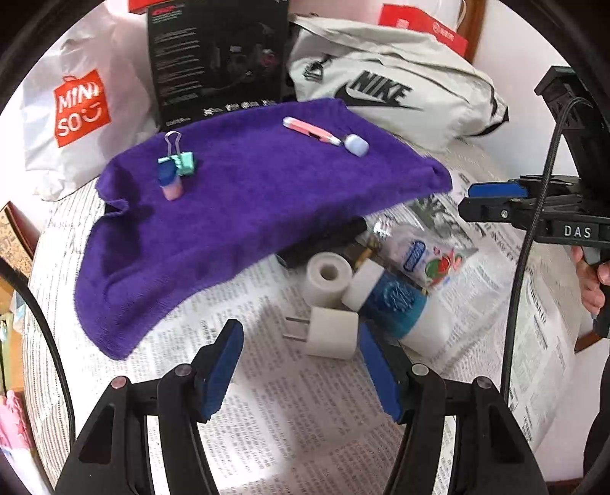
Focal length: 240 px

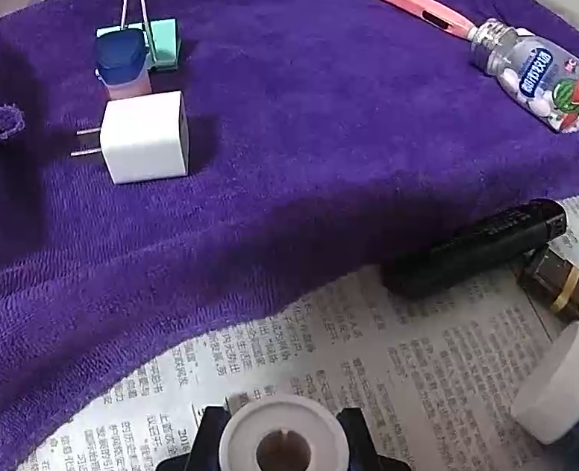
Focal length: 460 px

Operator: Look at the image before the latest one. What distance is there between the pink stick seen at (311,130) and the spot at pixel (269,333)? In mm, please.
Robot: Looks like 260 millimeters.
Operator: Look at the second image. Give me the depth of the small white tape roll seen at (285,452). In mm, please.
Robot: 96 millimeters from the camera.
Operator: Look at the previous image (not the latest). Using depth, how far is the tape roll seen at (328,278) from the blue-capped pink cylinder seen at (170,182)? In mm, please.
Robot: Approximately 166 millimeters.
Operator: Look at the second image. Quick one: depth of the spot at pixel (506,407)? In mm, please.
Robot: About 128 millimeters from the camera.
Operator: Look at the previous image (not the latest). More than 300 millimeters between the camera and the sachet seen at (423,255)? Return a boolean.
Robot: False
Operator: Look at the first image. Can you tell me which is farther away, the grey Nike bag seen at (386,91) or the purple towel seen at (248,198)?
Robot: My answer is the grey Nike bag.
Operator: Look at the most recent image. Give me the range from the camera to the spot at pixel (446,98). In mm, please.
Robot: That's 214 millimeters.
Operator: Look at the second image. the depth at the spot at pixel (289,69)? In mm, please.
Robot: It's about 219 millimeters away.
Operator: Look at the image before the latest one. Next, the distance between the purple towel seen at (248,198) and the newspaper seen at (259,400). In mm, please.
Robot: Approximately 171 millimeters.
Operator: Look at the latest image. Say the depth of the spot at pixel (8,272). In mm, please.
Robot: I'd say 114 millimeters.
